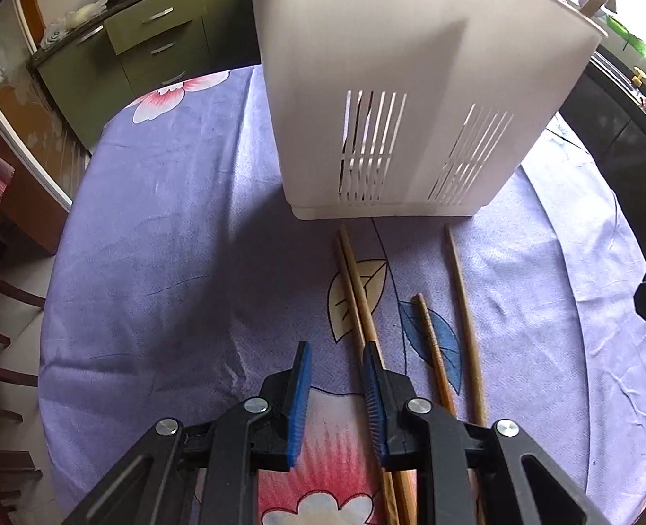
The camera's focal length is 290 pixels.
As far as I can tell, point (x=486, y=192) is 158 millimeters from the camera.
Looking through the camera, point (x=391, y=139) is about 120 millimeters away.
Between point (x=391, y=139) and point (x=413, y=306), the distance is 93 millimeters.
The 3D distance between point (x=527, y=192) and point (x=397, y=230) comes to 135 millimeters.
Along the camera's viewing axis, point (x=413, y=306) is 161 millimeters out.
